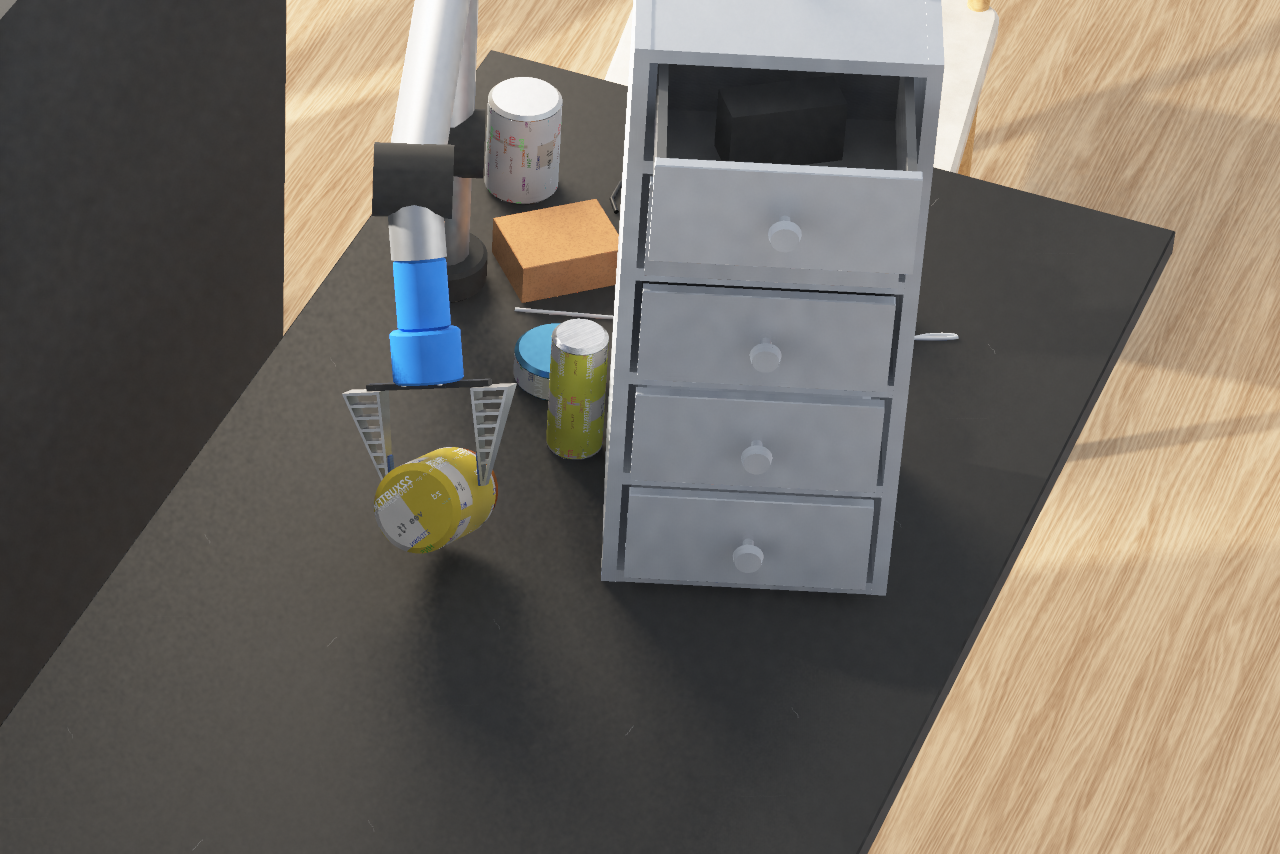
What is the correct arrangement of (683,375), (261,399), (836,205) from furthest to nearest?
(261,399) → (683,375) → (836,205)

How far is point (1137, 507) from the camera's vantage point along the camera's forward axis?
620.5 cm

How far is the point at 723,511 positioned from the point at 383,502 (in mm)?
306

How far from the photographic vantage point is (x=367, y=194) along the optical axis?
662.0cm

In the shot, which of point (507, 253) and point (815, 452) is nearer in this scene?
point (815, 452)

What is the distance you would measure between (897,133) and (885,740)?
54.5cm

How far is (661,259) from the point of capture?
419.9 centimetres

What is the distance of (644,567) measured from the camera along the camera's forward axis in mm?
4585

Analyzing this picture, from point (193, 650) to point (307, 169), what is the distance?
2.214 meters

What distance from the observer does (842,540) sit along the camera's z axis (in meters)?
4.560

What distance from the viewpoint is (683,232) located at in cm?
418.1

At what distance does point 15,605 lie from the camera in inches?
198.88

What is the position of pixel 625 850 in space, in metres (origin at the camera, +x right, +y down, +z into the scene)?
(-0.012, 0.364, 4.339)

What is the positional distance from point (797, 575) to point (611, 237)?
1.668ft

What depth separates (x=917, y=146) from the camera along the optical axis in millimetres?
4322

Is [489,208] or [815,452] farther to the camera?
[489,208]

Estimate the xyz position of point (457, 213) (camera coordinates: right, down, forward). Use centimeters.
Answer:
(-17.6, -20.6, 487.1)
